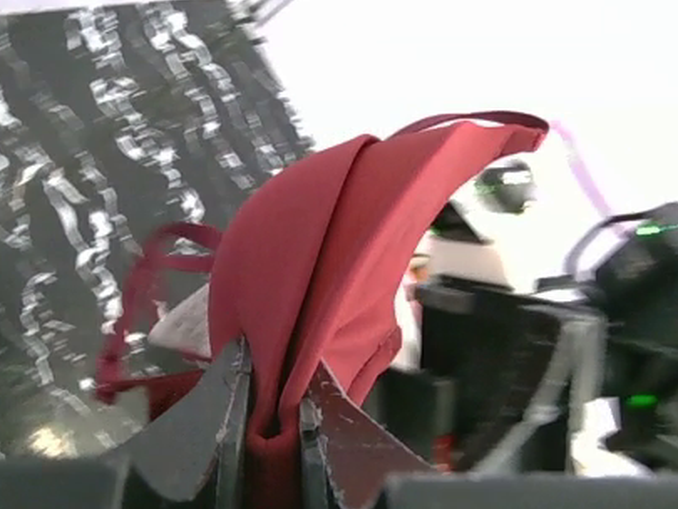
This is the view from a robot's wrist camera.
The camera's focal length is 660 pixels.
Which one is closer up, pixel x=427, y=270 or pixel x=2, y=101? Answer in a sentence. In this photo, of pixel x=427, y=270 and pixel x=2, y=101, the one closer to the camera is pixel x=427, y=270.
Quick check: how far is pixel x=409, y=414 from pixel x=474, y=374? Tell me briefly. The estimated distance from pixel x=474, y=374 to pixel x=409, y=414 is 4.3 centimeters.
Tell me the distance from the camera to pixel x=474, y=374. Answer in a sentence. From where the picture was taken, pixel x=474, y=374 is about 30.9 centimeters away.
